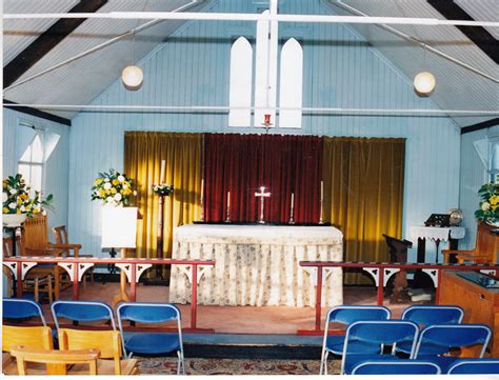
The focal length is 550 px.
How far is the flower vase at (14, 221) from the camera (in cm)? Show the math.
Edge pixels: (2, 217), (26, 217)
Real size ≈ 31.0 cm
Apparent size = 26 − 2 = 24 px
Distance from the camera = focal length × real size ÷ apparent size = 550 × 31.0 ÷ 24 = 710.4 cm
